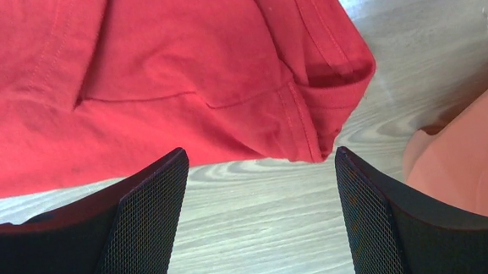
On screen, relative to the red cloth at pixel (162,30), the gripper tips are lower.
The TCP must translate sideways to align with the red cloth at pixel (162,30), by 5 centimetres to the left.
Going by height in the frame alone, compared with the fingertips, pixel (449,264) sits lower.
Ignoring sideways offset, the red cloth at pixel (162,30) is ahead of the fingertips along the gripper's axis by 7 centimetres.
